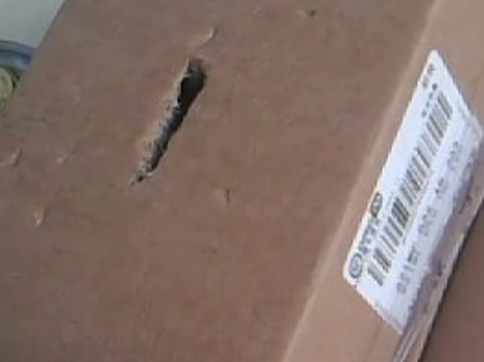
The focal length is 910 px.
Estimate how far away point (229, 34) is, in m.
0.286
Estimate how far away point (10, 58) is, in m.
0.457
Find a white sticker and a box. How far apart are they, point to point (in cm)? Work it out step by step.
White sticker: at (423, 178), depth: about 27.6 cm
Box: at (194, 246), depth: about 25.6 cm
Gap in the image plane: about 7.1 cm
Depth gap = 27.6 - 25.6 = 2.0 cm
Total distance = sqrt(gap in the image plane^2 + depth gap^2) = sqrt(7.1^2 + 2.0^2) = 7.4 cm
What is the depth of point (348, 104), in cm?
26.0
